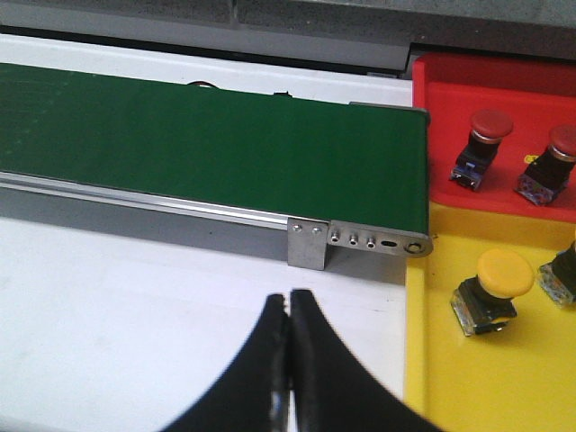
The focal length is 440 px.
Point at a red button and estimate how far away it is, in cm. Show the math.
Location: (492, 123)
Endpoints: (471, 123), (512, 123)
Size in pixels = 512 - 471 = 41 px
Real size ~ 3.6 cm
Depth = focal length * real size / size in pixels = 440 * 3.6 / 41 = 38.6 cm
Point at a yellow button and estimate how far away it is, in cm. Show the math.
Location: (505, 274)
Endpoints: (478, 273), (533, 273)
Size in pixels = 533 - 478 = 55 px
Real size ~ 3.6 cm
Depth = focal length * real size / size in pixels = 440 * 3.6 / 55 = 28.8 cm
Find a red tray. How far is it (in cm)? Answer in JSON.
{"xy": [454, 85], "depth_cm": 57.2}
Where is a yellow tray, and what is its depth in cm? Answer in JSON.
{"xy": [507, 380], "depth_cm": 33.7}
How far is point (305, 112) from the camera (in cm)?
43.2
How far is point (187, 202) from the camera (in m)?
0.365
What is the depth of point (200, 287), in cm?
39.1
